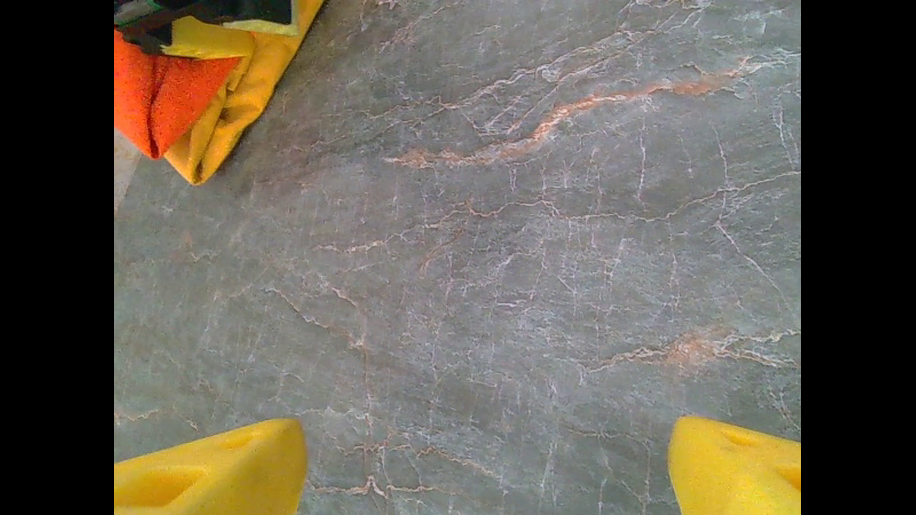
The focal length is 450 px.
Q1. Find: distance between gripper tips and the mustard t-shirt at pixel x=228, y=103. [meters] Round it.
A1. 0.35 metres

